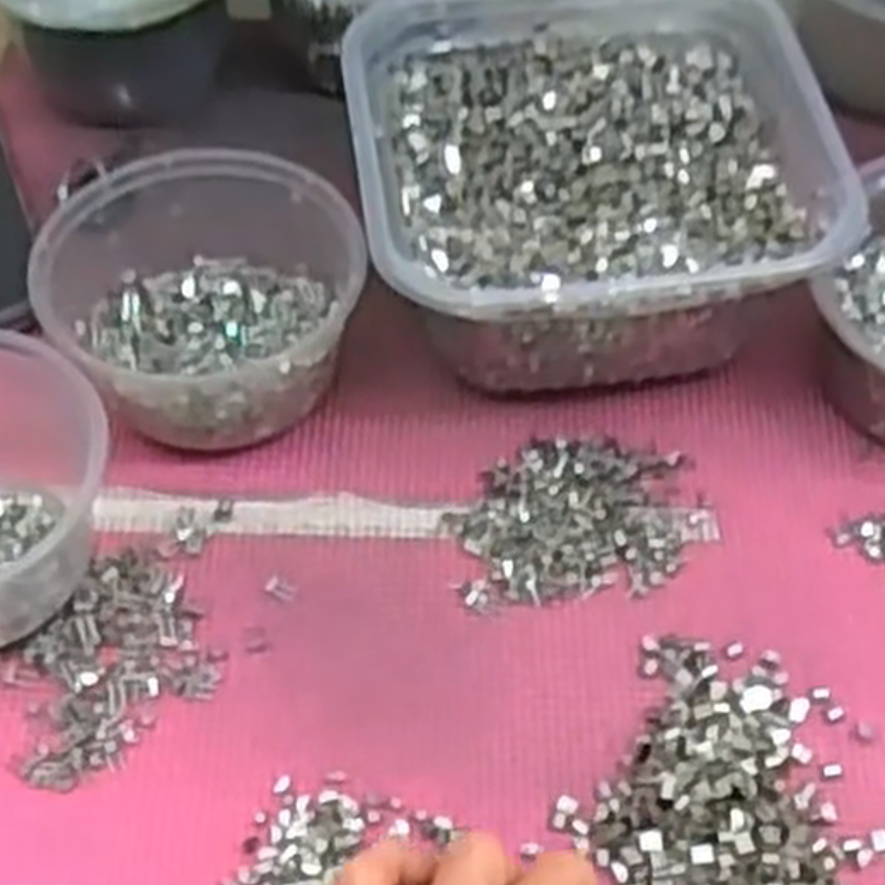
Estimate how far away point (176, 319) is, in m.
0.478
